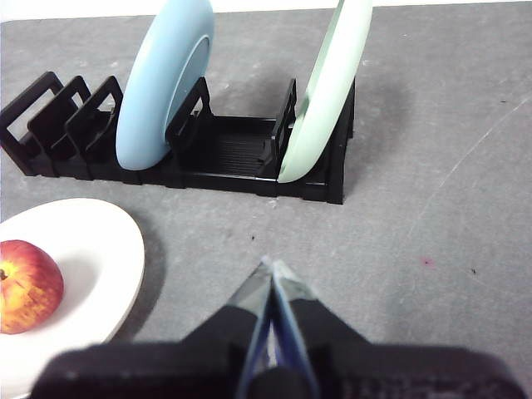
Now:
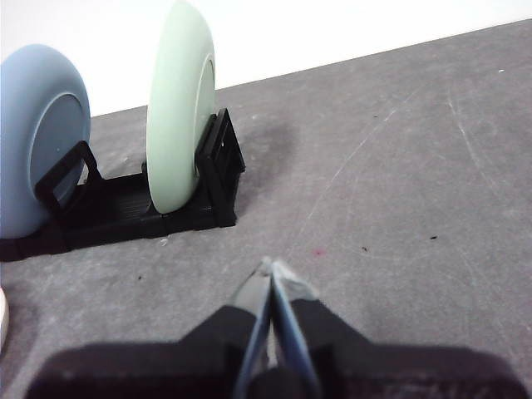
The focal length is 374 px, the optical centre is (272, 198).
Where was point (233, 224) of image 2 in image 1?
[341, 202]
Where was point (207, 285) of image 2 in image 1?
[316, 265]
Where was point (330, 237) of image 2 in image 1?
[439, 247]
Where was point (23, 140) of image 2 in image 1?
[168, 94]
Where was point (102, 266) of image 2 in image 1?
[217, 214]
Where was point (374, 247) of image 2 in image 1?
[484, 272]
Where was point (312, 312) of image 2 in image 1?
on the gripper
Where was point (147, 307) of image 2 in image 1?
hidden
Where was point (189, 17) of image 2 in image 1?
out of view
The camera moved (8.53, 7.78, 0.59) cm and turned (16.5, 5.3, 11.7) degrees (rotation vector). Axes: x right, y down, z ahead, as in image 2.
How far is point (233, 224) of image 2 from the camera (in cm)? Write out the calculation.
Same point in image 1: (341, 202)
Lens distortion: small
Corrected for the turn = (341, 202) rotated by (-16.5, -5.3, -11.7) degrees = (318, 300)
Parallax in x = 318 - 233 = 85 px
Pixels from centre = 318 - 272 = 46 px
Depth = (focal length * move right - pixels from centre * move ahead) / parallax = (374 * 8.53 - 46 * 0.59) / 85 = (3190.22 - 27.14) / 85 = 3163.08 / 85 = 37.2 cm
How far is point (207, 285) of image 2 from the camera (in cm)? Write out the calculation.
Same point in image 1: (316, 265)
Lens distortion: small
Corrected for the turn = (316, 265) rotated by (-16.5, -5.3, -11.7) degrees = (309, 376)
Parallax in x = 309 - 207 = 102 px
Pixels from centre = 309 - 272 = 37 px
Depth = (focal length * move right - pixels from centre * move ahead) / parallax = (374 * 8.53 - 37 * 0.59) / 102 = (3190.22 - 21.83) / 102 = 3168.39 / 102 = 31.1 cm
